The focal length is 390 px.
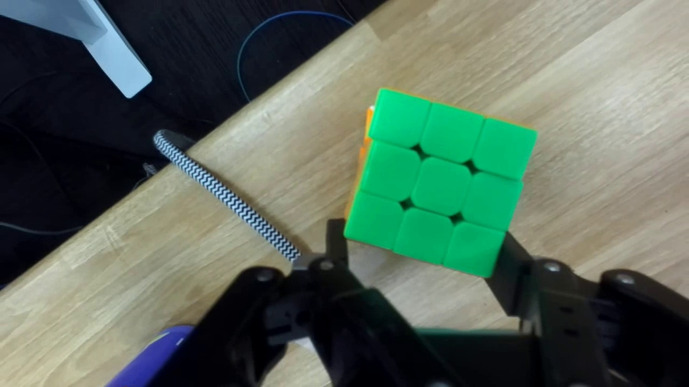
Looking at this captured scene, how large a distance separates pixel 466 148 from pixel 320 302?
0.075 meters

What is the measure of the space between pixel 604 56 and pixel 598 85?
0.042 ft

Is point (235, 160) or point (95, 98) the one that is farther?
point (95, 98)

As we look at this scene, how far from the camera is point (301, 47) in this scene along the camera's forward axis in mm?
895

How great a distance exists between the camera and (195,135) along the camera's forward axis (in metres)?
0.949

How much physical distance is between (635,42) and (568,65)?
0.099ft

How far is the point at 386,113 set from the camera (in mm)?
139

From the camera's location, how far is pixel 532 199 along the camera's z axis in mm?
195

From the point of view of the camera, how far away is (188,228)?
21.1 centimetres

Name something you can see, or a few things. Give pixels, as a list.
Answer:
- braided cable [226, 199]

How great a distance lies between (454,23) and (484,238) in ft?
0.338

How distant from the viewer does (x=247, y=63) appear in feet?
2.984

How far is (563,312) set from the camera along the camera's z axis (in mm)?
95

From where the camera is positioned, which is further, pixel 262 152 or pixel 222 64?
pixel 222 64

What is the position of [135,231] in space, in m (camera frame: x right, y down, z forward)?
(-0.114, 0.020, 0.215)

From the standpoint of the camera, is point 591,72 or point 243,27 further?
point 243,27

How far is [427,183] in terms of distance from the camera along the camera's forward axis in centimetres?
14.3

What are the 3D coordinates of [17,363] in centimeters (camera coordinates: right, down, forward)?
(-19.5, 10.0, 23.6)
